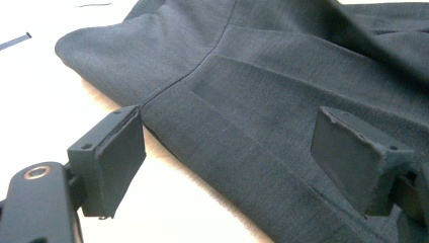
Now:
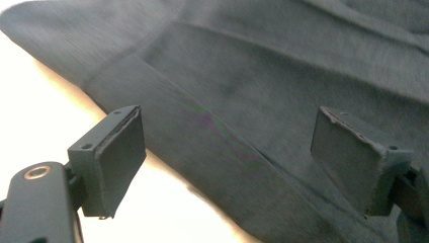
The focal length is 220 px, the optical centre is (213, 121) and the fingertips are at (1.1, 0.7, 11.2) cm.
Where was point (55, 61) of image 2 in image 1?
[109, 87]
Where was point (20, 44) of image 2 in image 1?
[76, 69]
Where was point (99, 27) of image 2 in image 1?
[146, 55]
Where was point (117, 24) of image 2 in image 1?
[163, 53]
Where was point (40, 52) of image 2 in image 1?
[95, 78]
